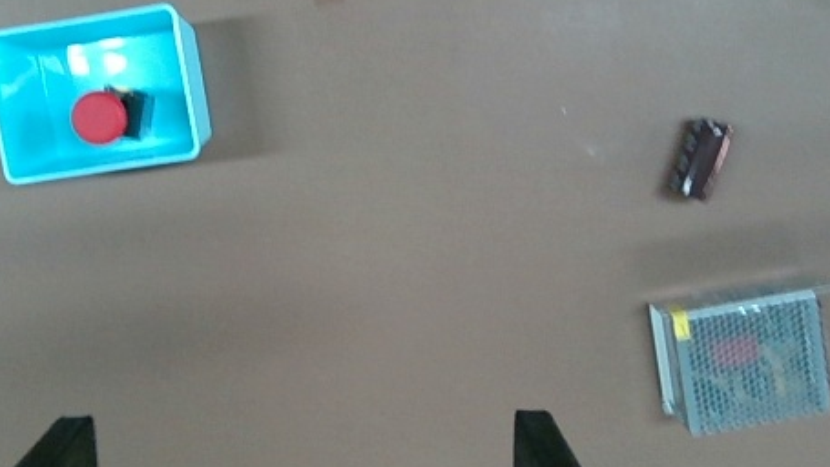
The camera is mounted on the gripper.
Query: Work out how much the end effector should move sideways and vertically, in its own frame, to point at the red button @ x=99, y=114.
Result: Left 167 millimetres, up 67 millimetres.
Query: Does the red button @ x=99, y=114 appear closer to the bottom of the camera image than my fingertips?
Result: No.
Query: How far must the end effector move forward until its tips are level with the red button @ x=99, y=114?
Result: 331 millimetres.
